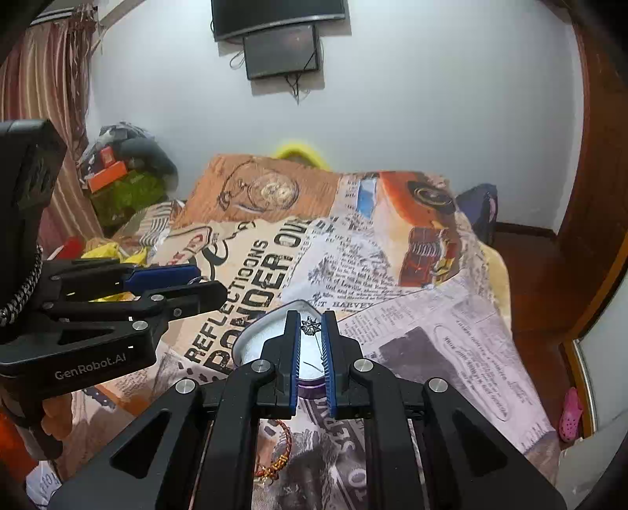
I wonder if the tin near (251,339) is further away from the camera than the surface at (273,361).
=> Yes.
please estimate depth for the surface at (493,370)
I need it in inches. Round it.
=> Approximately 7 inches.
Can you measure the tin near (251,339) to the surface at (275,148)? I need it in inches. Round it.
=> Approximately 52 inches.
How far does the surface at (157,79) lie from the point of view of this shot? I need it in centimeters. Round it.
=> Approximately 107 centimeters.
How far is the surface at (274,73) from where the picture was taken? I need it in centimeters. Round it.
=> Approximately 98 centimeters.
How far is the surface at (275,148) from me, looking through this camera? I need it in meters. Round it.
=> Approximately 1.32 meters.
